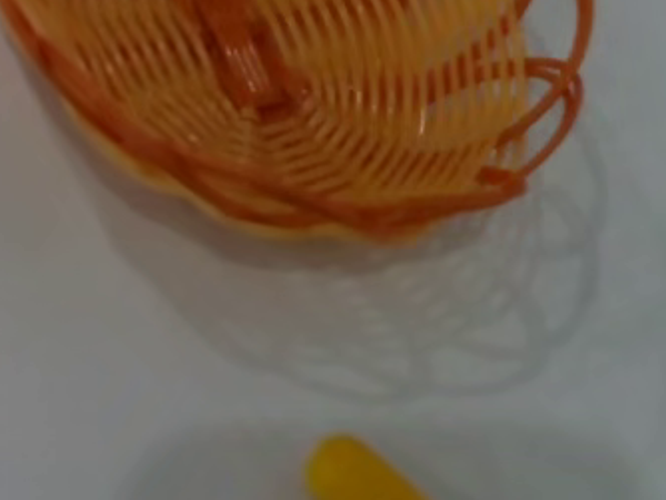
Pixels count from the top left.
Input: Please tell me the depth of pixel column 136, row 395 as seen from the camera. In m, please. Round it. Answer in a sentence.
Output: The depth of pixel column 136, row 395 is 0.24 m.
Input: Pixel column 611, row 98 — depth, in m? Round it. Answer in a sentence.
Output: The camera is separated from pixel column 611, row 98 by 0.31 m.
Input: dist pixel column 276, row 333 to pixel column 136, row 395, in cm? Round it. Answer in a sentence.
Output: Between pixel column 276, row 333 and pixel column 136, row 395, the distance is 3 cm.
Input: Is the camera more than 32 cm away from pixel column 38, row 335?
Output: no
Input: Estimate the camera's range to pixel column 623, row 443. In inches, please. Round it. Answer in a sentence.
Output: Looking through the camera, pixel column 623, row 443 is about 10 in away.
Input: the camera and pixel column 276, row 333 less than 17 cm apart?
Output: no
